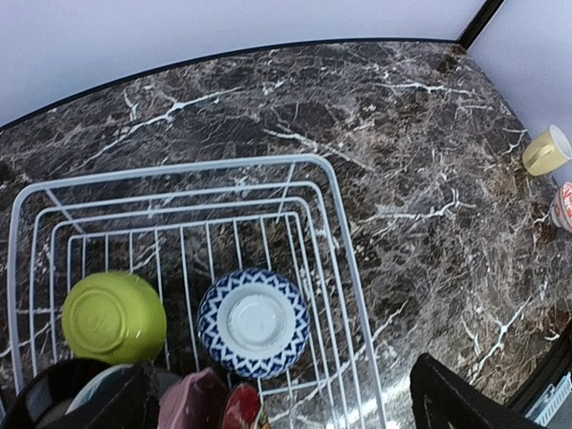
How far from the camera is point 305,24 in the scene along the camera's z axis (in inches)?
19.50

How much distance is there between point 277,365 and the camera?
0.253m

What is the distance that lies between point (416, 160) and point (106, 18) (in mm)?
517

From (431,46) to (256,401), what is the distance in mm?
785

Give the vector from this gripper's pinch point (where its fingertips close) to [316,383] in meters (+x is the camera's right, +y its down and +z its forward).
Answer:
(0.041, 0.134, 0.215)

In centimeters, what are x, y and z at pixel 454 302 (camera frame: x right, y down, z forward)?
(24.6, 12.1, 36.9)

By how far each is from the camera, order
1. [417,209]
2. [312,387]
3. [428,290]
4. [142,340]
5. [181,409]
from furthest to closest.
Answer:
[417,209] → [428,290] → [312,387] → [142,340] → [181,409]

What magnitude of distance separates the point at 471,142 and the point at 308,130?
1.082ft

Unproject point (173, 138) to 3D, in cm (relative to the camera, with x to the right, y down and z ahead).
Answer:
(-14.2, -10.4, 39.2)

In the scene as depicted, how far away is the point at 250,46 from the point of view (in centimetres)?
49.9

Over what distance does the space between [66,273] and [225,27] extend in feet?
1.443

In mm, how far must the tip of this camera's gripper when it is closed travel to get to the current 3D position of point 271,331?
162

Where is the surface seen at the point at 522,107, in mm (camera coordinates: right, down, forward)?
(651, -288, 603)

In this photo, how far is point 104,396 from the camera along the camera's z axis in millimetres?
64

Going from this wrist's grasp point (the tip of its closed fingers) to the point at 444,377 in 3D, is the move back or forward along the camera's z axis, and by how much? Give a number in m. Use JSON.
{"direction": "back", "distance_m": 0.021}

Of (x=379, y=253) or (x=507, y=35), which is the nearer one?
(x=379, y=253)

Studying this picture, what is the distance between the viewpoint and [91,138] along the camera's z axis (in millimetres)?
372

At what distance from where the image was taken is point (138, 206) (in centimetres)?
35.0

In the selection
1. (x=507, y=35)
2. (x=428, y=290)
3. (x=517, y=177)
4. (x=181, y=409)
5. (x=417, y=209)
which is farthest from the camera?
(x=507, y=35)

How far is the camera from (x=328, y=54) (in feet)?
1.669

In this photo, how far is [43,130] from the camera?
364 millimetres

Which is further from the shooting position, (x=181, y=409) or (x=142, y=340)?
(x=142, y=340)

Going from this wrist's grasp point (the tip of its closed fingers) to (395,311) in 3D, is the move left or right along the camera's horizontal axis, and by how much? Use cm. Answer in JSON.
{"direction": "right", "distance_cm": 14.4}

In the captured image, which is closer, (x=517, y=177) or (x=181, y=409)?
(x=181, y=409)

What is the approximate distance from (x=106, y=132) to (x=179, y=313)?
0.271 m

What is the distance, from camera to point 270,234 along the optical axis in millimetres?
364

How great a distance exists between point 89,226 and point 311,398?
1.087ft
